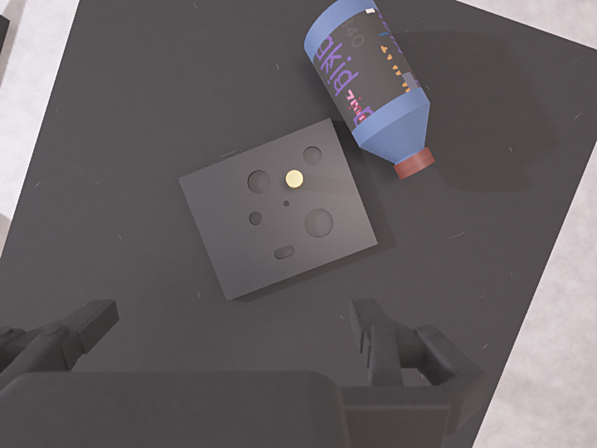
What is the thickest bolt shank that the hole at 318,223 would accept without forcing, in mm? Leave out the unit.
27
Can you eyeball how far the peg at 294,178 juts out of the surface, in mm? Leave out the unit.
22
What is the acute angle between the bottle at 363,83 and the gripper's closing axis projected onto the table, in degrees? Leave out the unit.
60
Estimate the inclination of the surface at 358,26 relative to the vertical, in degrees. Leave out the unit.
89
